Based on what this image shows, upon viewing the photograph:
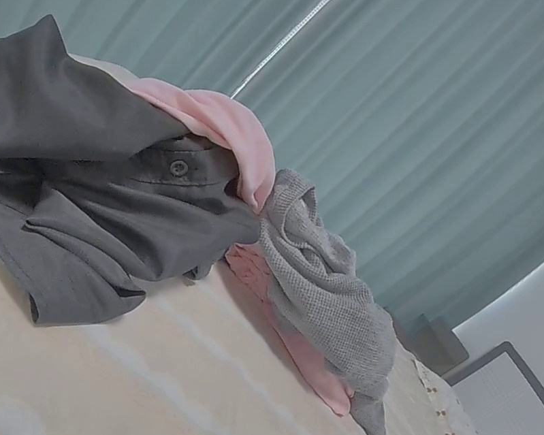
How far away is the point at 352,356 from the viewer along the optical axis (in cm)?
32.8

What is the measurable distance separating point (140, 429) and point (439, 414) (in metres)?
1.335

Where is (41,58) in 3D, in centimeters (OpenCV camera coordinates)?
(-12.2, -10.3, 17.9)

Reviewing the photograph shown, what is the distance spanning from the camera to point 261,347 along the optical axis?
331 mm

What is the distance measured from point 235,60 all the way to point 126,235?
1.395 meters

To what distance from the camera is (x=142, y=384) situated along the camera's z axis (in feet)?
0.534

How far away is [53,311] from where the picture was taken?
0.460 feet

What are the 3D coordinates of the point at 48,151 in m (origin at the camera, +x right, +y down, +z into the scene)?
(-0.120, -0.045, 0.178)

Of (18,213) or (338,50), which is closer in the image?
(18,213)

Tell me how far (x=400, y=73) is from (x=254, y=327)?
1.497 meters

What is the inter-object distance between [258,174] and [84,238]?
15.4 centimetres

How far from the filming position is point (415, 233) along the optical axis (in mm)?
1777

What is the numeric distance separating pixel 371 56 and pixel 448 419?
4.473ft

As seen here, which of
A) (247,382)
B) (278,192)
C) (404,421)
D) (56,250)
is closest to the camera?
(56,250)

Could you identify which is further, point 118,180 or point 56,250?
point 118,180

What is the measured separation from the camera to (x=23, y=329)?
0.125 m

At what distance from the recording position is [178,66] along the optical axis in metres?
1.429

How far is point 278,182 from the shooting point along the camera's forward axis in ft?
1.252

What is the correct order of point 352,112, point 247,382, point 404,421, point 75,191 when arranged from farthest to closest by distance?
point 352,112, point 404,421, point 247,382, point 75,191

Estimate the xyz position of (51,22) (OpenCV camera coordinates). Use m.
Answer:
(-0.120, -0.132, 0.190)

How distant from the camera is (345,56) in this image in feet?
4.937

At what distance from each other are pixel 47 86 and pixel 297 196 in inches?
9.52
